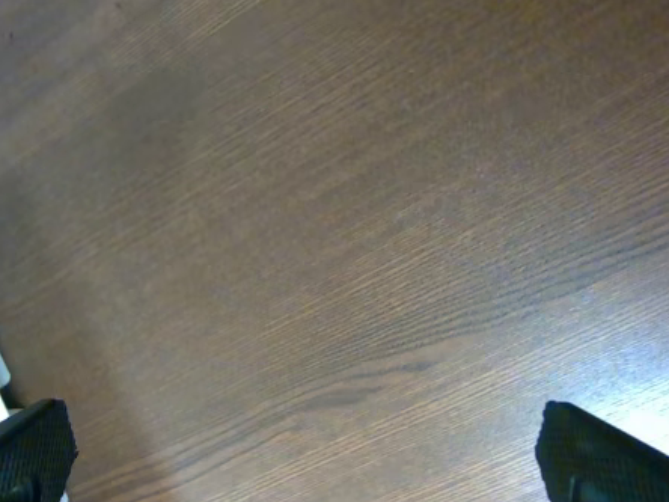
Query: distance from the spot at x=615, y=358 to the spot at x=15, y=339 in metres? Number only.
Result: 0.419
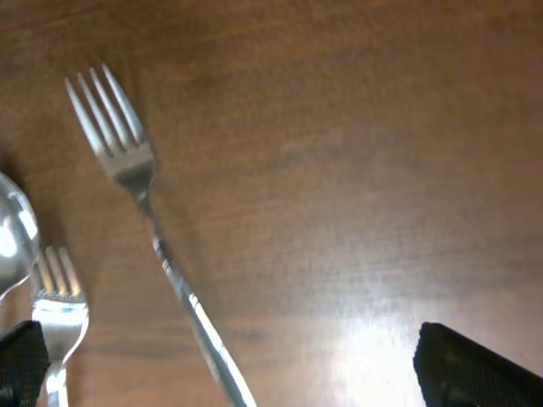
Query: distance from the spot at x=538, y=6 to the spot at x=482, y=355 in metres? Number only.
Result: 0.176
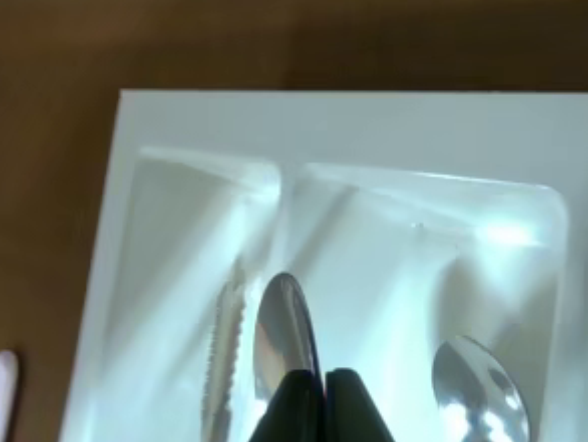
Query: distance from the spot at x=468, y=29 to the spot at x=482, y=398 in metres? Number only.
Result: 0.112
